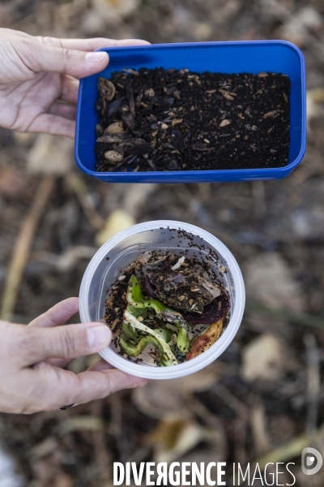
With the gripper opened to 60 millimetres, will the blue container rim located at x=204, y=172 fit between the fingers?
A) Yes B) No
B
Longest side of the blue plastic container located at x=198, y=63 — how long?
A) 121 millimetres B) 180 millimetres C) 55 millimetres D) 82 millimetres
B
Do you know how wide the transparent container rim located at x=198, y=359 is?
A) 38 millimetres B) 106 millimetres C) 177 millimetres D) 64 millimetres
B
